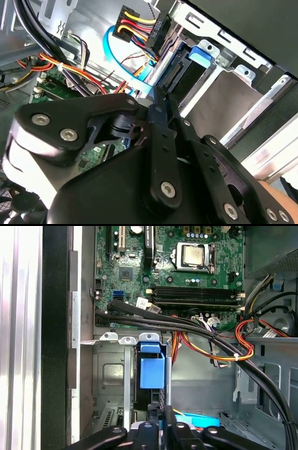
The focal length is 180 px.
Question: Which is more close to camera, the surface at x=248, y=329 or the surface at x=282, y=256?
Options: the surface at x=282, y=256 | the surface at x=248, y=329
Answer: the surface at x=282, y=256

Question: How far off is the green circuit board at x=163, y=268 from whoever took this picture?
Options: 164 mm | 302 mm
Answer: 302 mm

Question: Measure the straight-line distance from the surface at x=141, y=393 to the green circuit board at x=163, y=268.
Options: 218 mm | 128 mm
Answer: 218 mm

